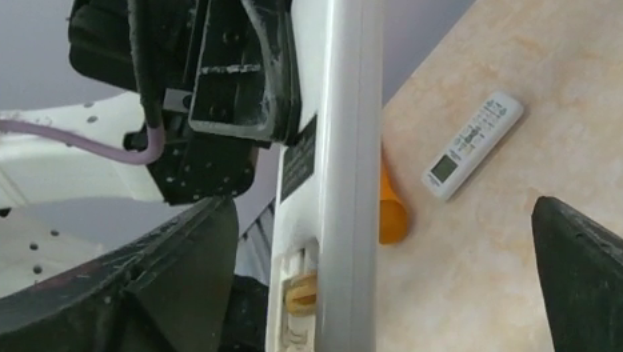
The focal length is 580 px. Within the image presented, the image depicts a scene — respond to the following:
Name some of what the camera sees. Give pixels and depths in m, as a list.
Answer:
- remote control [334,126]: 0.148 m

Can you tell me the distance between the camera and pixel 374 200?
5.72 inches

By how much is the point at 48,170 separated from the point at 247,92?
22.5 centimetres

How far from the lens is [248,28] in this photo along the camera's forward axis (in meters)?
0.230

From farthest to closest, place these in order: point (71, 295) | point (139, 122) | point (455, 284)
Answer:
point (455, 284)
point (139, 122)
point (71, 295)

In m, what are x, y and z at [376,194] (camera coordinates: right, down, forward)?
(0.017, 0.004, 0.146)

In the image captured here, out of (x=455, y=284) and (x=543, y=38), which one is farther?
(x=543, y=38)

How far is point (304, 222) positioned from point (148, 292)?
0.188ft

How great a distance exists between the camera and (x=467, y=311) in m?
0.519

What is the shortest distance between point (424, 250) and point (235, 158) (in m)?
0.305

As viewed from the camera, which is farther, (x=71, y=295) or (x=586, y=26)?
(x=586, y=26)

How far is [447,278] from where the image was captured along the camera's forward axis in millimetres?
557

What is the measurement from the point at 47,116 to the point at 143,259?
1.091 feet

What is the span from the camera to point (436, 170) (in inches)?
24.23

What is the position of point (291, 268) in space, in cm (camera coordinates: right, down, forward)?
(-0.5, 2.5, 16.1)

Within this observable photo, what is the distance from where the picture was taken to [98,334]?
0.087 meters

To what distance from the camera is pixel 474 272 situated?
0.534 meters

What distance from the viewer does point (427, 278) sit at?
0.577 metres
